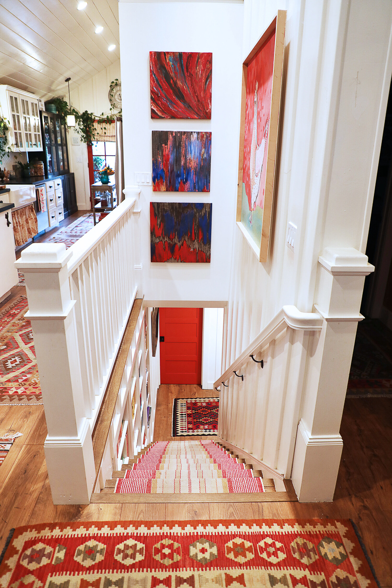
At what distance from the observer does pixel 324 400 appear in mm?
1597

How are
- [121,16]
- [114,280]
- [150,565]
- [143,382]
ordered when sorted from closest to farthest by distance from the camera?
[150,565] < [114,280] < [121,16] < [143,382]

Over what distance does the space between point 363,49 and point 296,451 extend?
5.02 ft

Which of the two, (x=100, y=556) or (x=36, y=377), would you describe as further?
(x=36, y=377)

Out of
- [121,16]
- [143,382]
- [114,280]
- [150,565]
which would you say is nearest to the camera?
[150,565]

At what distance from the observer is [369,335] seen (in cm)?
381

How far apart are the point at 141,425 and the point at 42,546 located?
9.13 ft

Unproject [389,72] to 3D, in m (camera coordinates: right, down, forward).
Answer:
(0.61, -0.70, 1.29)

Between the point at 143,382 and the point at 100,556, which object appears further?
the point at 143,382

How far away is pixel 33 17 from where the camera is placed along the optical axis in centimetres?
486

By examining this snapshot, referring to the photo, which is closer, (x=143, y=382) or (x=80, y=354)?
(x=80, y=354)

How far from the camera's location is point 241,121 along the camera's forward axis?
8.97 feet

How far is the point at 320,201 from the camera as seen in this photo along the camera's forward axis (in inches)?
55.4

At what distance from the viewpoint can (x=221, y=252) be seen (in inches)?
148

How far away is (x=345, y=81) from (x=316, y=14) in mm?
274

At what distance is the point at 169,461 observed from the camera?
9.69 feet

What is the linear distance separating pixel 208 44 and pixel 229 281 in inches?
76.6

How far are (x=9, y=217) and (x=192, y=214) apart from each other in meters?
2.31

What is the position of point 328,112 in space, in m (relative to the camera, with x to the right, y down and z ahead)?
(0.43, -0.59, 1.31)

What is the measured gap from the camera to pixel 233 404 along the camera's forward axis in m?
3.39

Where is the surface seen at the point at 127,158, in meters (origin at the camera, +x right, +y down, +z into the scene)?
(-0.58, -1.15, 3.43)

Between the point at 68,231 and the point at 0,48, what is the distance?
3.34 m

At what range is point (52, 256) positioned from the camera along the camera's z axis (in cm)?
131
